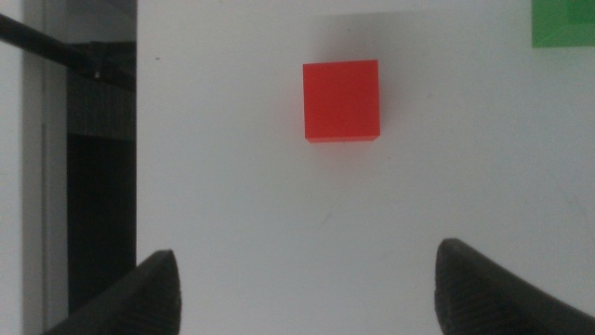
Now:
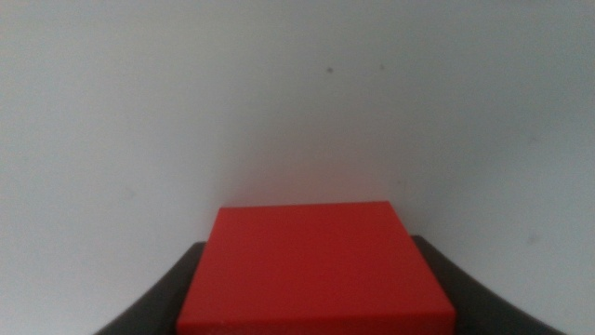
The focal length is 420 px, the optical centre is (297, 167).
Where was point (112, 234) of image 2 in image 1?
[265, 106]
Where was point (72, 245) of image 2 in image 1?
[249, 110]
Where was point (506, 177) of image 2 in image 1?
[418, 84]
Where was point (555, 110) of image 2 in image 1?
[435, 58]
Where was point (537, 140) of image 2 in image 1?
[429, 69]
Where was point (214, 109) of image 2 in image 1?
[307, 59]
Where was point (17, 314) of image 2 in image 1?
[223, 140]
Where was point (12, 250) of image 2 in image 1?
[227, 112]
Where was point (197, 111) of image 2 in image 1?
[301, 59]
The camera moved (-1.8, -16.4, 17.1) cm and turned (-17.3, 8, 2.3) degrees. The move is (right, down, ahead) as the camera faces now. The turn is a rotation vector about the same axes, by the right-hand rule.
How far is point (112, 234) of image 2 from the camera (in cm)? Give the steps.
Same point in image 1: (265, 106)
Lens distortion: small
Corrected for the turn = (265, 106) rotated by (17.3, -8, -2.3) degrees = (193, -34)
Shift in y = -34 - 234 = -268 px
Pixels from centre = -34 - 167 = -201 px
Depth = (focal length * move down - pixels from centre * move ahead) / shift = (420 * (-16.4) - (-201) * 17.1) / (-268) = (-6888 - (-3437.1)) / (-268) = -3450.9 / (-268) = 12.9 cm
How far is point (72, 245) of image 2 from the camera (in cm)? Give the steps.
Same point in image 1: (249, 110)
Lens distortion: small
Corrected for the turn = (249, 110) rotated by (17.3, -8, -2.3) degrees = (175, -29)
Shift in y = -29 - 245 = -274 px
Pixels from centre = -29 - 167 = -196 px
Depth = (focal length * move down - pixels from centre * move ahead) / shift = (420 * (-16.4) - (-196) * 17.1) / (-274) = (-6888 - (-3351.6)) / (-274) = -3536.4 / (-274) = 12.9 cm
